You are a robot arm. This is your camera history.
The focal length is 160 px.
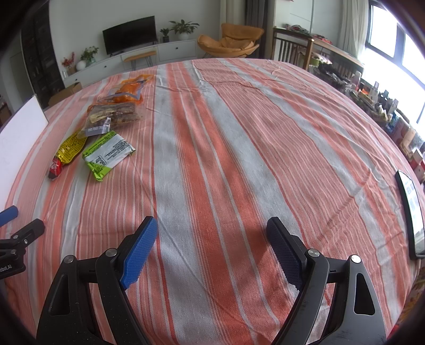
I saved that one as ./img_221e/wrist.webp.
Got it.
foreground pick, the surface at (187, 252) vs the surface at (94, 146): The surface at (187, 252).
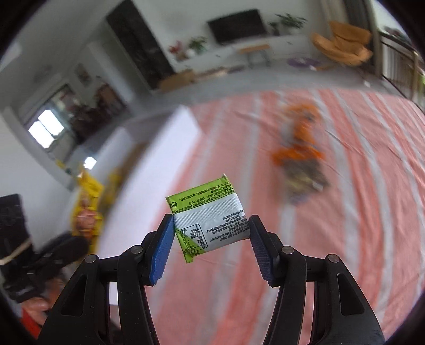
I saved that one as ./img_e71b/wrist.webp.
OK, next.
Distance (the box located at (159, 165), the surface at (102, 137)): 3666 millimetres.
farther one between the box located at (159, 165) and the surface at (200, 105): The surface at (200, 105).
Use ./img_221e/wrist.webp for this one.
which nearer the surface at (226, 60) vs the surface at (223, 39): The surface at (226, 60).
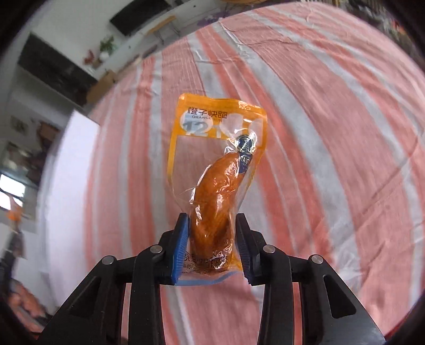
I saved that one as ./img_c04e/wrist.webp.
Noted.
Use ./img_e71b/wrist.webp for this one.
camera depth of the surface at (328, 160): 261 millimetres.
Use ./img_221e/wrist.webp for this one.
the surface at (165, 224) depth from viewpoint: 128 millimetres.
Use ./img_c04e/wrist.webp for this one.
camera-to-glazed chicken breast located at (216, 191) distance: 114 millimetres.
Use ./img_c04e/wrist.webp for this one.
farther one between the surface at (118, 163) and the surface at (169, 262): The surface at (118, 163).
